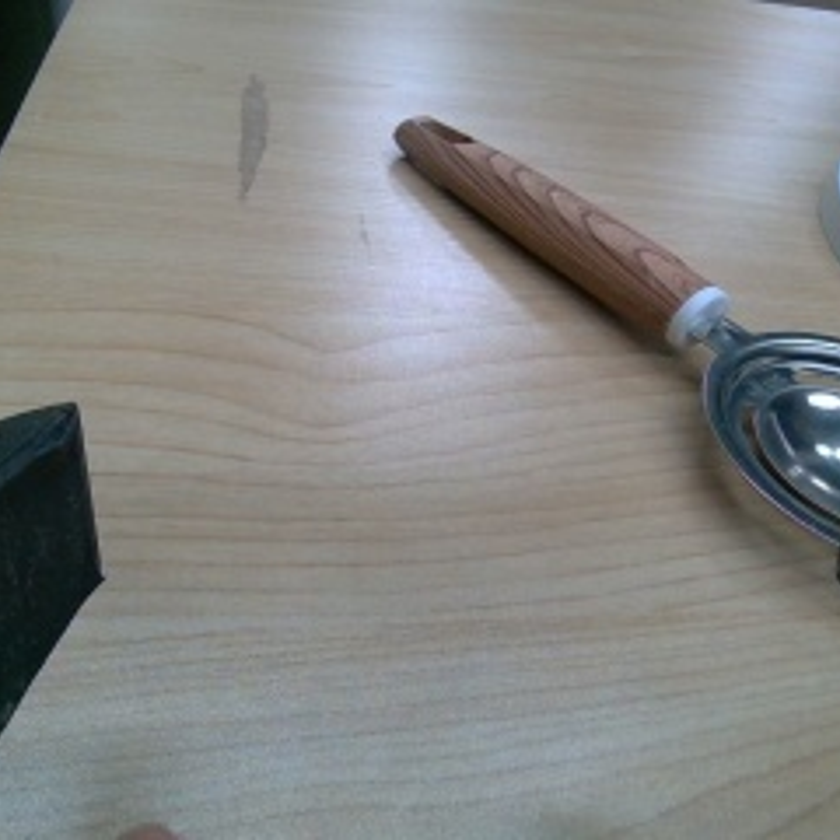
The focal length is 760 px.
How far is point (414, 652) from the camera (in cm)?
13.0
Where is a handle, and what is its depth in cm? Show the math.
Location: (603, 253)
Endpoints: (539, 253), (576, 198)
Span in pixels = √((576 - 539)² + (253 - 198)²) = 66 px
Actual span ≈ 1.8 cm
Distance from the camera = focal length × actual span / span in pixels = 760 × 1.8 / 66 = 20.7 cm
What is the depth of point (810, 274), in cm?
24.0
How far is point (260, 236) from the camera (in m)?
0.211
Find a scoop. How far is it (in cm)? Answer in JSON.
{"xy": [799, 386], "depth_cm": 17.9}
